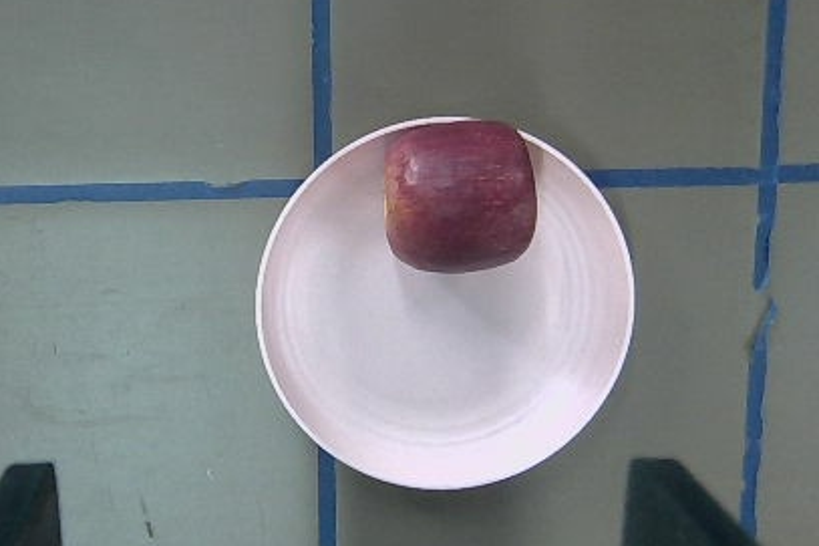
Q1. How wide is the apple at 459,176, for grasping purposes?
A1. around 2.7 inches

